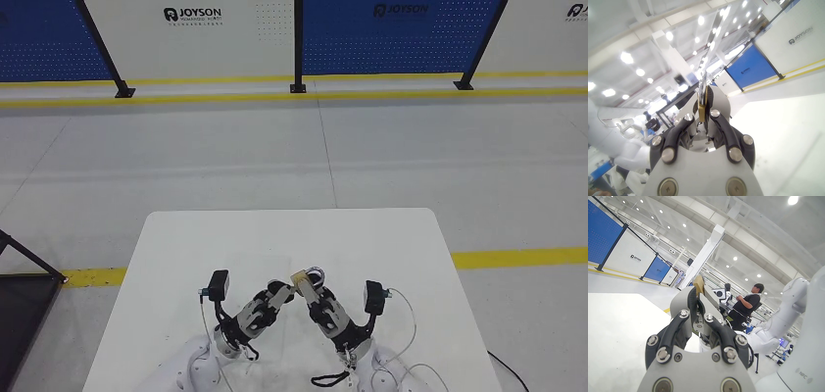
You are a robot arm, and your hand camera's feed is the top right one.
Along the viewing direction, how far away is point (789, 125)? About 30 cm from the camera.
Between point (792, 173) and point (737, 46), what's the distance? Best guess: 673 cm.
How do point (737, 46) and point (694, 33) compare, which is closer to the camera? It looks like point (694, 33) is nearer.
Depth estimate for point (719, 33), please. It's 408 cm away.
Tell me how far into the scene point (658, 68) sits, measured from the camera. Point (658, 68) sits about 412 cm away.
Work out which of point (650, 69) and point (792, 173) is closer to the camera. I'd say point (792, 173).
